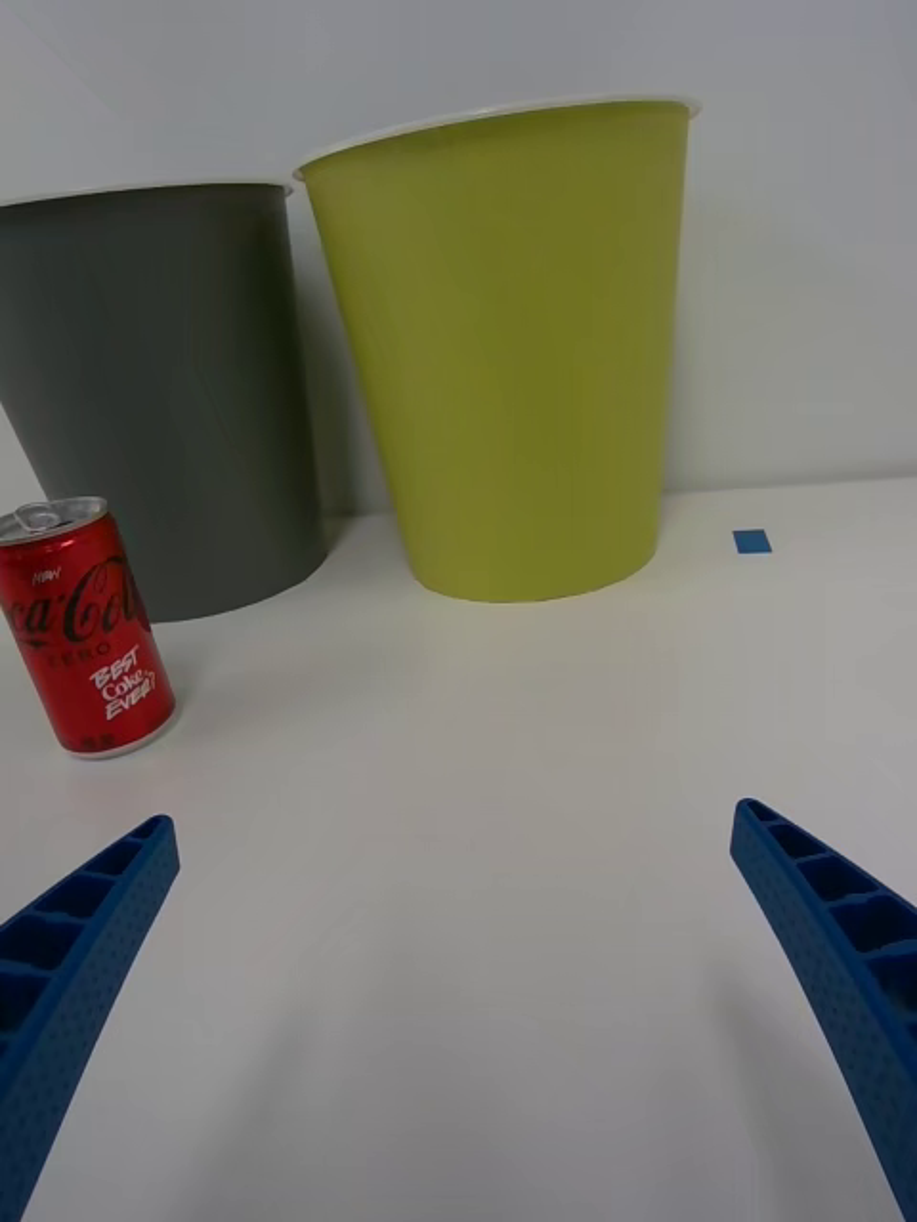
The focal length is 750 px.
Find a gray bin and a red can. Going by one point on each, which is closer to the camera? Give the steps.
Gray bin: at (174, 382), depth ≈ 39.2 cm
Red can: at (86, 627), depth ≈ 30.1 cm
Compare the depths: 30.1 < 39.2
Closer: red can
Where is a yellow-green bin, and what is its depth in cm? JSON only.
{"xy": [518, 346], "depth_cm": 34.7}
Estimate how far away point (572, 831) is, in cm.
25.2
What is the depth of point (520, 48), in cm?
43.6
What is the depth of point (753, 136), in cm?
44.0
